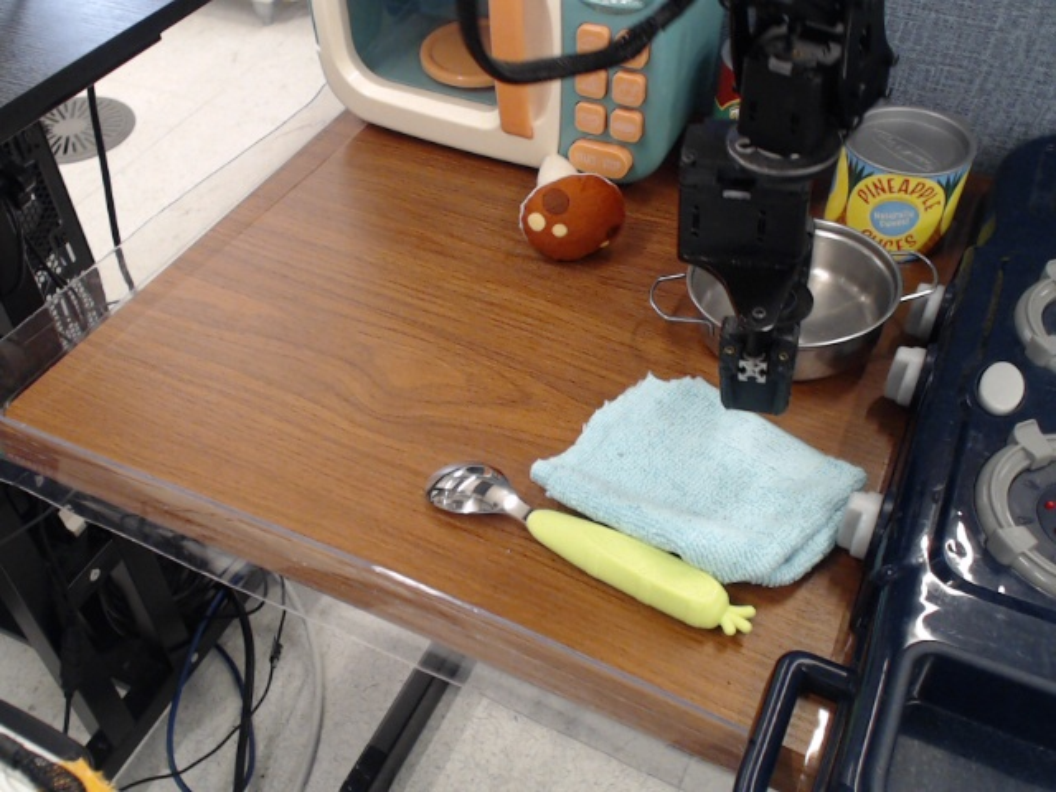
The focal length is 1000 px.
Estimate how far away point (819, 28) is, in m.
0.308
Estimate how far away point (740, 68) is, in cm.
34.9
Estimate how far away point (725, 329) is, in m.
0.380
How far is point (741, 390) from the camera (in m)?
0.407
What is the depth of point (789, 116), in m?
0.338
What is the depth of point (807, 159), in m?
0.345
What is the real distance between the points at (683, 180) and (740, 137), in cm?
2.5
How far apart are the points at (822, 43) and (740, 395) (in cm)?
13.9
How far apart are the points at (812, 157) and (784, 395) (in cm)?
9.5
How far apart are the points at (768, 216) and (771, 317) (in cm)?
3.8
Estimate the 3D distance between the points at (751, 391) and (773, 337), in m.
0.040
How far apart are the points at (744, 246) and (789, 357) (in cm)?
4.5
